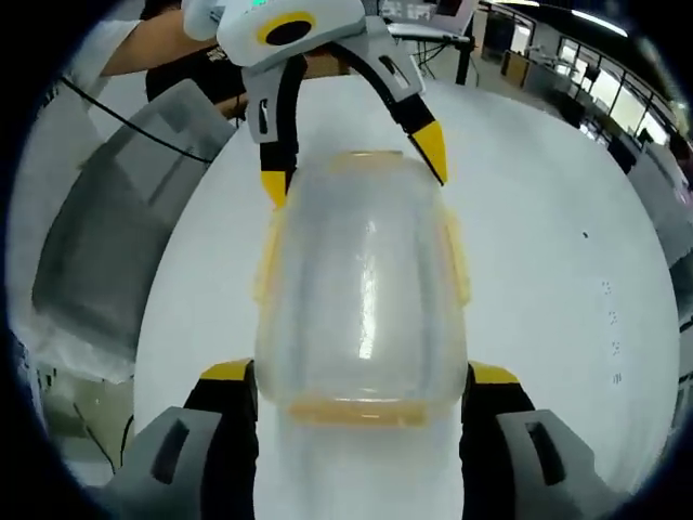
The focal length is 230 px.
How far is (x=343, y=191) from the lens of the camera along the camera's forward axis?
0.497 feet

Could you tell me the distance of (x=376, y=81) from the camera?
111 mm

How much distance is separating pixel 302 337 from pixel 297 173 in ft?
0.405

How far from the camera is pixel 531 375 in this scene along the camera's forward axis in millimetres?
142

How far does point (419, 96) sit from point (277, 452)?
279 millimetres

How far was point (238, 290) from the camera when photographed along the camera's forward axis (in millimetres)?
197

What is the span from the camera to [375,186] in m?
0.152

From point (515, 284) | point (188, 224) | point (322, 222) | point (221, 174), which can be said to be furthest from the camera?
point (221, 174)

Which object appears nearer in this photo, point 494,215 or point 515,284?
point 515,284

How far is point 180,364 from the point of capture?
162 mm

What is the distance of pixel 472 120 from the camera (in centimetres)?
32.6

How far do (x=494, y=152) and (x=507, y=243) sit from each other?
0.583ft

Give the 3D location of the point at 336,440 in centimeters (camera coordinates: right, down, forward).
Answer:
(-1.5, 13.4, 13.7)

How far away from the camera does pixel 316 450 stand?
0.435 ft

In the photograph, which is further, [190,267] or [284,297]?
[190,267]

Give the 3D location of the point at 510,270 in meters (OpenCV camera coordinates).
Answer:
(0.153, 0.006, 0.190)

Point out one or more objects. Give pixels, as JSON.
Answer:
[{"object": "grey bag", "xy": [119, 238]}]

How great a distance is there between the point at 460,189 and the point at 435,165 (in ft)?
0.389
